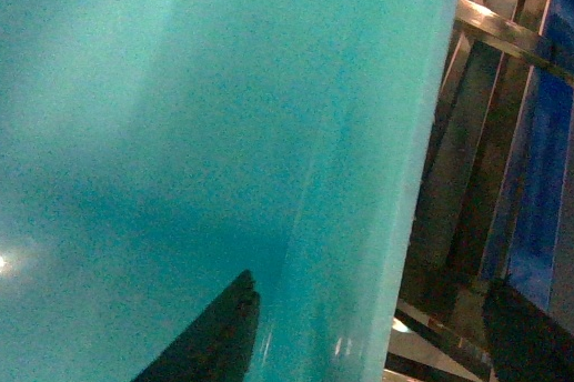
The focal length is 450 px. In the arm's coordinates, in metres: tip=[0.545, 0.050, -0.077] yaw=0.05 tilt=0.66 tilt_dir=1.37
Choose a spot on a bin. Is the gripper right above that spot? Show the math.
Bin: pixel (134, 130)
Going straight down, the gripper lands at: (370, 284)
Gap right in the image: about -0.069 m
Gap up in the image: about 0.047 m
Image right, in the arm's axes = (cos(yaw), sin(yaw)) = (cos(0.05), sin(0.05)) = (0.999, 0.050)
Image up, in the arm's axes = (-sin(yaw), cos(yaw)) = (-0.050, 0.999)
Move = gap right * image right + gap up * image up = -0.069 * (0.999, 0.050) + 0.047 * (-0.050, 0.999) = (-0.071, 0.044) m
Target = tip + move = (0.545, 0.050) + (-0.071, 0.044) = (0.474, 0.094) m
Length of the move = sqrt((-0.071)^2 + 0.044^2) = 0.084 m
Lined up (within 0.02 m)? 0.084 >= 0.02, so no
